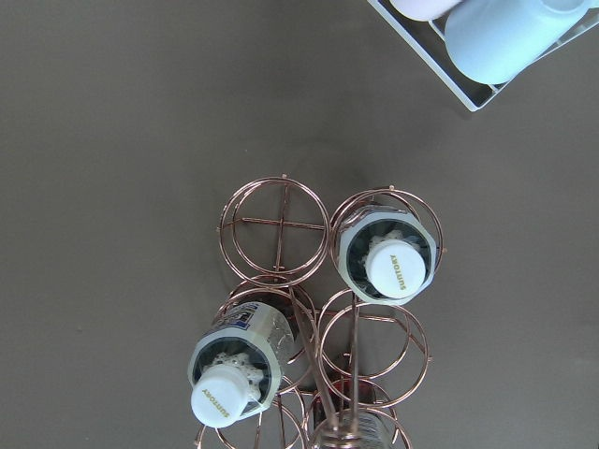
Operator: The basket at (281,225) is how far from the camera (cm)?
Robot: roughly 46.4 centimetres
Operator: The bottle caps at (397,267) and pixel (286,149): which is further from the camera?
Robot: pixel (286,149)
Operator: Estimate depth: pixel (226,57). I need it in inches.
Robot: roughly 18.1 inches
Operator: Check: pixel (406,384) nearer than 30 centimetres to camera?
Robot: nope
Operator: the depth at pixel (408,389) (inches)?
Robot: roughly 18.6 inches
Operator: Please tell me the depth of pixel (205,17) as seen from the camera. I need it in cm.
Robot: roughly 45.7 centimetres
